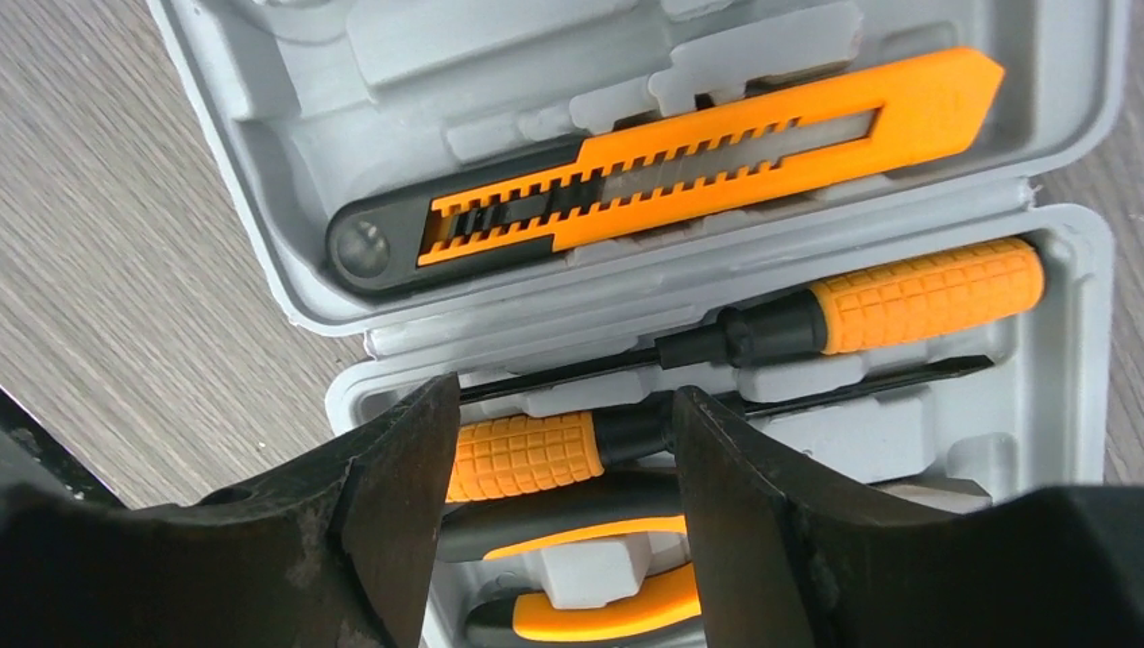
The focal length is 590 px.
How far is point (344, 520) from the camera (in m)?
0.07
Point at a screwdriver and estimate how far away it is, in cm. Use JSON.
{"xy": [911, 300], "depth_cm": 13.9}
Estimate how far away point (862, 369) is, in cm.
15.4
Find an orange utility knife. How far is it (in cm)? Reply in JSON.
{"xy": [876, 120], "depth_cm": 12.9}
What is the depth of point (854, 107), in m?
0.13
